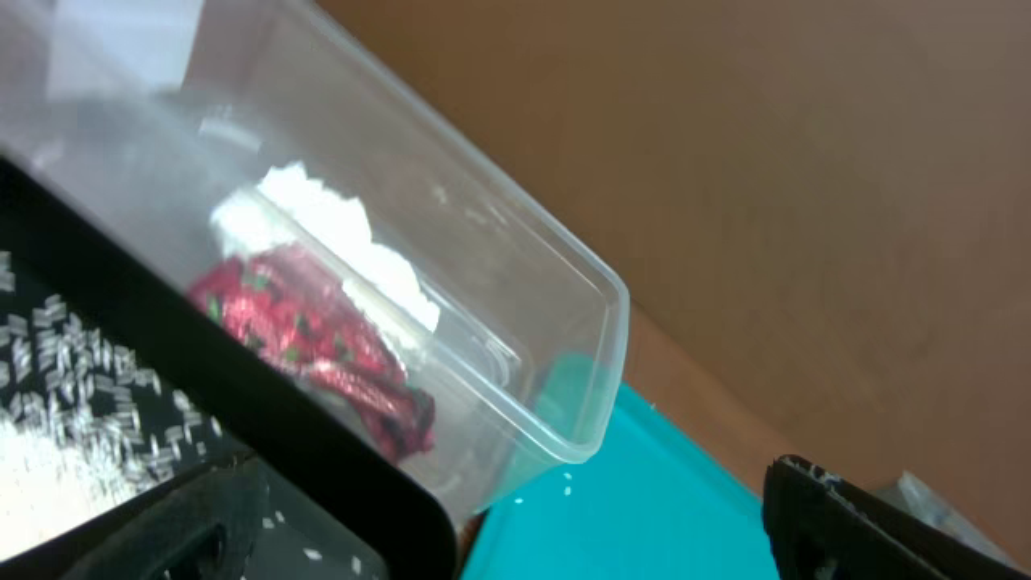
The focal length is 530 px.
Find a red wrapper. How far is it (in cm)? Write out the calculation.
Location: (274, 297)
Edge pixels: (229, 261), (432, 422)
Size in the image = sqrt((432 - 229)^2 + (422 - 261)^2) = 259 px
Actual size ≈ 12.1 cm
Distance from the camera = focal length * actual size / size in the image = 530 * 12.1 / 259 = 24.8 cm
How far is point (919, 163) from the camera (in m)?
0.492
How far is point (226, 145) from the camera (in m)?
0.353
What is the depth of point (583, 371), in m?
0.297
